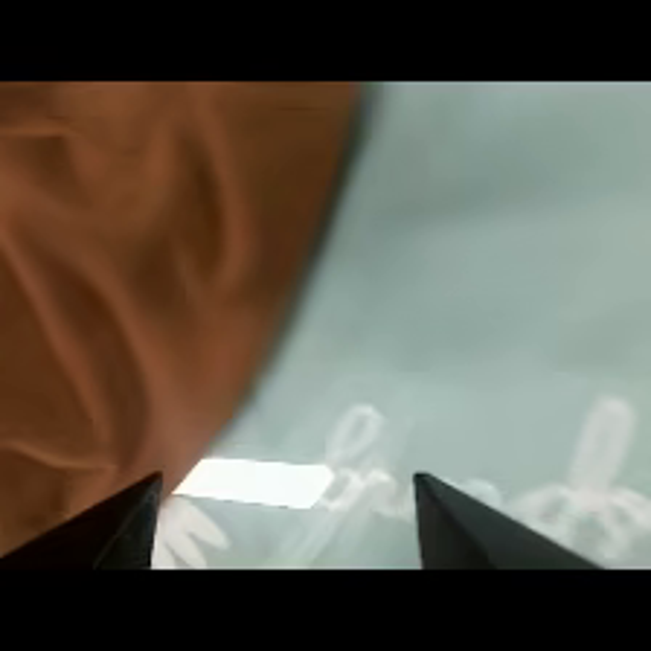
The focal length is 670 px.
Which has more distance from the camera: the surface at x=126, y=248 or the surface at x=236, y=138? surface at x=126, y=248
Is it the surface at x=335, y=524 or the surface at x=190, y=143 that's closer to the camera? surface at x=190, y=143
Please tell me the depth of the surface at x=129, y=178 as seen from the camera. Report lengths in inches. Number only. 8.0
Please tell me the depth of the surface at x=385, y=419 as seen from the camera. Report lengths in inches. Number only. 7.8
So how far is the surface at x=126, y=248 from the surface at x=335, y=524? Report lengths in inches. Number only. 4.5
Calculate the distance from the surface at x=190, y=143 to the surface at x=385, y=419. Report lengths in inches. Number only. 3.8
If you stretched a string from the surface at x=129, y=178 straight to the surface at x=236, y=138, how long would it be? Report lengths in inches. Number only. 1.7
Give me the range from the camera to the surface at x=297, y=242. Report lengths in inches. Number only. 7.3
